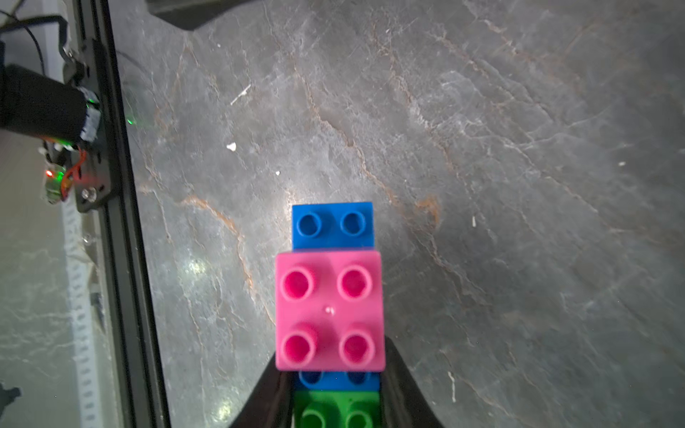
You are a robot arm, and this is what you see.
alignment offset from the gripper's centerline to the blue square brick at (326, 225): 0.4 cm left / 4.4 cm up.
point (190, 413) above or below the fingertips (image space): Below.
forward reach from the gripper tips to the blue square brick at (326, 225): 1.6 cm.
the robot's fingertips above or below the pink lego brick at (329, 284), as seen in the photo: Below.
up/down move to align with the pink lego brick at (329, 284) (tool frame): 3.9 cm up.
